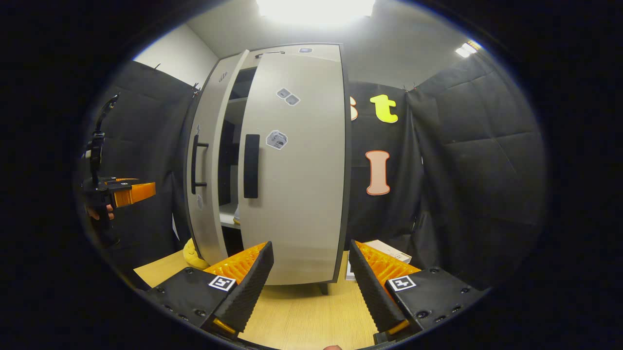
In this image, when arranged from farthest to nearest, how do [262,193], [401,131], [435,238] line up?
[401,131] > [435,238] > [262,193]

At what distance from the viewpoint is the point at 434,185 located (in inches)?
28.63

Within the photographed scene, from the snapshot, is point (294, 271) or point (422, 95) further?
point (422, 95)

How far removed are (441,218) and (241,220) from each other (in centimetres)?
96.6

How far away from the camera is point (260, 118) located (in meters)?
0.300

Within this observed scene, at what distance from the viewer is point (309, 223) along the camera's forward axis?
34.4cm

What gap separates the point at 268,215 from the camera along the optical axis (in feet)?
1.028

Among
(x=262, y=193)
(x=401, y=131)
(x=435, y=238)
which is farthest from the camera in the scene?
(x=401, y=131)

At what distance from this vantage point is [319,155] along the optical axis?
0.344 meters

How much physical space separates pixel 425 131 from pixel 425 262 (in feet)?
3.107

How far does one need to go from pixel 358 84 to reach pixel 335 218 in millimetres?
1188

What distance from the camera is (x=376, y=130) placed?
37.28 inches

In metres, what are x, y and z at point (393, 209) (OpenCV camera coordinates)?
(0.540, 0.235, 0.926)

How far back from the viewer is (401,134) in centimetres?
92.9

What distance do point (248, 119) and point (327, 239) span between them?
366mm

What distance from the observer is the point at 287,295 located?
400 mm

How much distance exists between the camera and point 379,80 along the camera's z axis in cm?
98.0

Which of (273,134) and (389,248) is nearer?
(273,134)

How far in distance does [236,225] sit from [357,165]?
781 millimetres

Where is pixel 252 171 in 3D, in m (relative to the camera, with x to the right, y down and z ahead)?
(-0.118, -0.015, 0.289)

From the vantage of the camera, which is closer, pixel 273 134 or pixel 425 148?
pixel 273 134

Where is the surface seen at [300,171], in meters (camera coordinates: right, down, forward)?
(-0.027, -0.018, 0.335)

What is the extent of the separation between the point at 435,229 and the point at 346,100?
940mm
